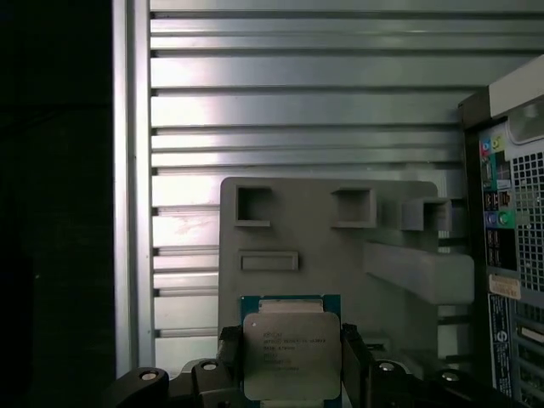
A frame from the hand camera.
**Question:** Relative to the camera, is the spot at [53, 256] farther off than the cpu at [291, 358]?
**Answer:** Yes

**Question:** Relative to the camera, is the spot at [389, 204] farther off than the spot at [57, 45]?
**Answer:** No

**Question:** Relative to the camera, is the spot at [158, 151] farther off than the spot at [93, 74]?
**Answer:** No

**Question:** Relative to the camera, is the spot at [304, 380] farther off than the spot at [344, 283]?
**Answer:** No

